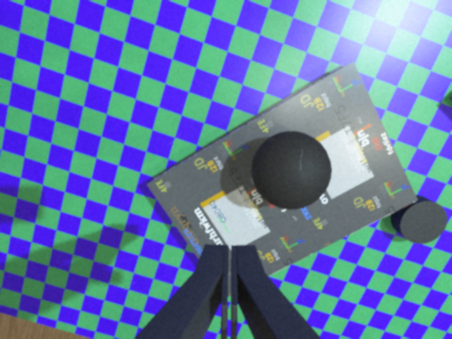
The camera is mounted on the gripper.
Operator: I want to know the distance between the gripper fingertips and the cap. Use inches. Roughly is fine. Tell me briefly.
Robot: Around 8 inches, I'd say.
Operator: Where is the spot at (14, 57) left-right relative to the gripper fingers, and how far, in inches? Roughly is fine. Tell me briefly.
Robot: From here, 7 inches to the left.
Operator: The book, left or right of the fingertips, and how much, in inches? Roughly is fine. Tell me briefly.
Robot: My estimate is 2 inches to the right.
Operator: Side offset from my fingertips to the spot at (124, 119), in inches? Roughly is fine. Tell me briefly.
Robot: Around 4 inches to the left.
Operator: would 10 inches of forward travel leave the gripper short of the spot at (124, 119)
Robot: No
